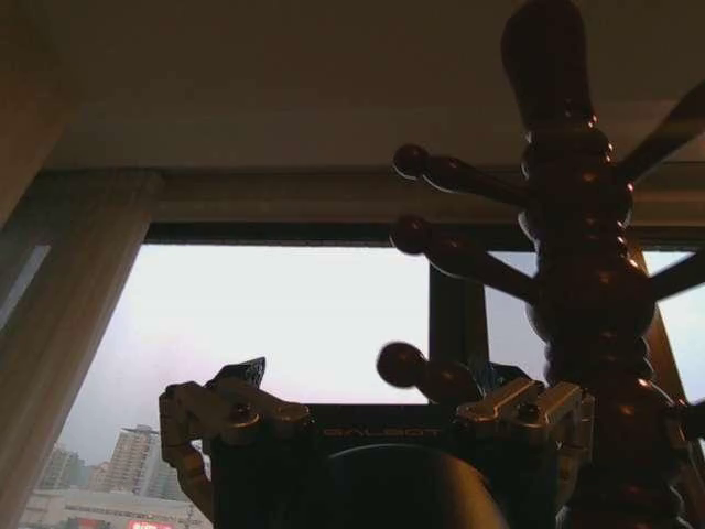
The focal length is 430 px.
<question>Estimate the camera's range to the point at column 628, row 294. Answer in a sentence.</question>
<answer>The camera is 28.2 cm from the point at column 628, row 294.</answer>
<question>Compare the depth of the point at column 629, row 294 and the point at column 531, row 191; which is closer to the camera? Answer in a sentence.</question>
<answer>The point at column 629, row 294 is in front.</answer>
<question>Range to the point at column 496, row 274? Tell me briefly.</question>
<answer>Estimated at 30.0 cm.</answer>
